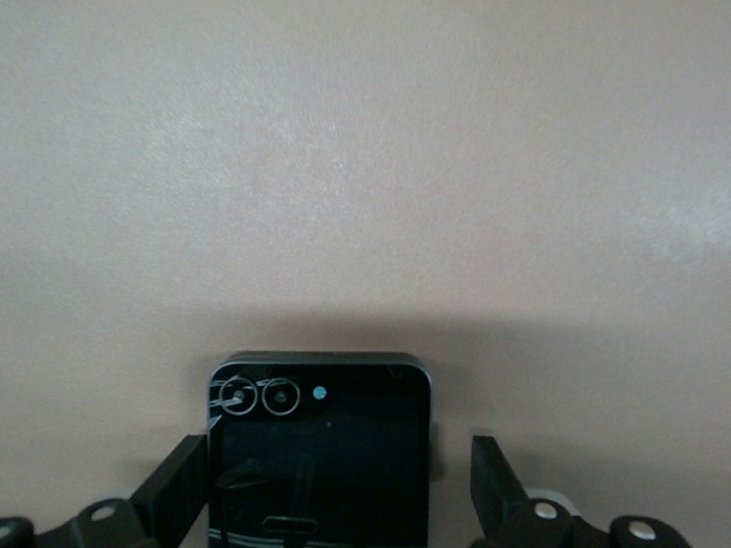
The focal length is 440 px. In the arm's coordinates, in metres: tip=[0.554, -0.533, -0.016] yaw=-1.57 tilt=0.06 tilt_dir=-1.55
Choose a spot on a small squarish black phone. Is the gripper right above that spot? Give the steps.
Small squarish black phone: at (321, 451)
Spot straight below the gripper: (341, 446)
Error right in the image ≈ -0.006 m
Error up in the image ≈ 0.011 m
Image right, in the arm's axes = (cos(yaw), sin(yaw)) = (cos(-1.57), sin(-1.57)) = (0.001, -1.000)
Image up, in the arm's axes = (-sin(yaw), cos(yaw)) = (1.000, 0.001)
Move = error right × image right + error up × image up = -0.006 × (0.001, -1.000) + 0.011 × (1.000, 0.001) = (0.011, 0.006) m
Target = tip + move = (0.554, -0.533) + (0.011, 0.006) = (0.565, -0.527) m
Length of the move = √(0.011² + 0.006²) = 0.013 m
Lined up (within 0.02 m)? 0.013 < 0.02, so yes
